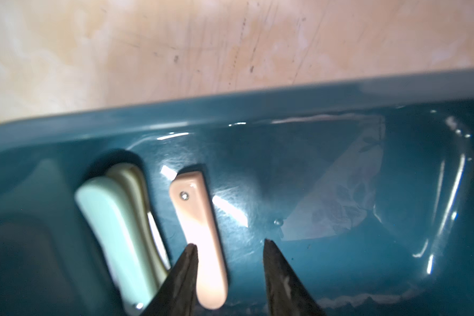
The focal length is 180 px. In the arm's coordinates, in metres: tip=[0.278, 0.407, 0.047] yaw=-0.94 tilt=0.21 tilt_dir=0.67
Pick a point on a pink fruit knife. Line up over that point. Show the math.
Pink fruit knife: at (201, 231)
Where the gripper would land: (233, 221)
Error right in the picture ≈ -0.020 m
Error up in the picture ≈ 0.002 m
Picture right, in the arm's axes = (cos(yaw), sin(yaw)) = (cos(-0.94), sin(-0.94)) = (0.590, -0.808)
Picture up, in the arm's axes = (-sin(yaw), cos(yaw)) = (0.808, 0.590)
Move = error right × picture right + error up × picture up = -0.020 × (0.590, -0.808) + 0.002 × (0.808, 0.590) = (-0.010, 0.017) m
New position = tip + move = (0.278, 0.407) + (-0.010, 0.017) = (0.268, 0.424) m
Distance to move = √((-0.010)² + 0.017²) = 0.01972 m
Lined up before the move (within 0.02 m)? 0.01972 < 0.02, so yes
